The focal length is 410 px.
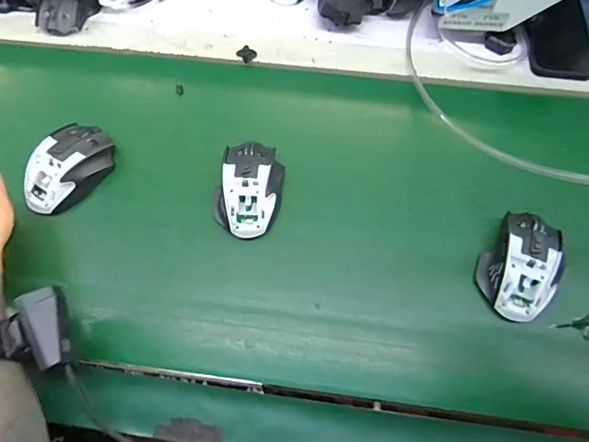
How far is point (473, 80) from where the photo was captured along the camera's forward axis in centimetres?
54.9

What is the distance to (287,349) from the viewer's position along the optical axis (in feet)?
1.334

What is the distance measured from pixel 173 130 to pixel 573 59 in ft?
2.097

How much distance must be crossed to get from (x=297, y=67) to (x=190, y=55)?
0.493ft

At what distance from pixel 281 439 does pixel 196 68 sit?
0.464 metres

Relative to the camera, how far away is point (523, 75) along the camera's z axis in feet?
1.811

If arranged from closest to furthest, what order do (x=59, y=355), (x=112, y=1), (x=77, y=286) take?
(x=59, y=355) → (x=77, y=286) → (x=112, y=1)

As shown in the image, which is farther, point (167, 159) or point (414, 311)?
point (167, 159)

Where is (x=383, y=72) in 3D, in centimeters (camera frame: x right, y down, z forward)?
(11.9, -19.9, 54.6)

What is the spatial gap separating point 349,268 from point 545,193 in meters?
0.248

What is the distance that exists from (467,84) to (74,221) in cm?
53.1

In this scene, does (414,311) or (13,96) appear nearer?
(414,311)

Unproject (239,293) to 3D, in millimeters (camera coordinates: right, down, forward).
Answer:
(-59, 78, 436)

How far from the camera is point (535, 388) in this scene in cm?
40.4

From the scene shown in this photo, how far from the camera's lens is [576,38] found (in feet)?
2.091

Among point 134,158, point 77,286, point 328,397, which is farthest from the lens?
point 134,158

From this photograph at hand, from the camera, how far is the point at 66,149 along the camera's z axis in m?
0.467

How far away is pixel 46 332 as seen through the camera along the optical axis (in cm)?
33.9

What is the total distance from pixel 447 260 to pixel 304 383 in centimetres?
20.8

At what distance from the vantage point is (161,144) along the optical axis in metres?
0.516

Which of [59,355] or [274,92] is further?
[274,92]

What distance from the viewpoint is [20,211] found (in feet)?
1.509

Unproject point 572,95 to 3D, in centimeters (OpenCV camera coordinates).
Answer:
(38.2, -17.4, 56.3)
